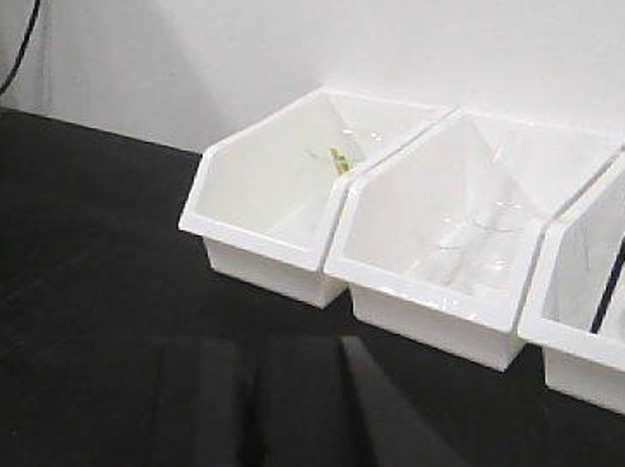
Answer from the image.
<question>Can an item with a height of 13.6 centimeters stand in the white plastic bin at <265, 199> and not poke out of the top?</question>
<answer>Nope.</answer>
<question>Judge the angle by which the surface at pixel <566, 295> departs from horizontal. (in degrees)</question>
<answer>82</answer>
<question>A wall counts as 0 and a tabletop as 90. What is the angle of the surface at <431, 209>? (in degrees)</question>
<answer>4</answer>
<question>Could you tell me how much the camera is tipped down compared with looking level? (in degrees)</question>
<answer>29</answer>
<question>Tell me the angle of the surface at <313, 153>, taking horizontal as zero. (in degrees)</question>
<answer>80</answer>
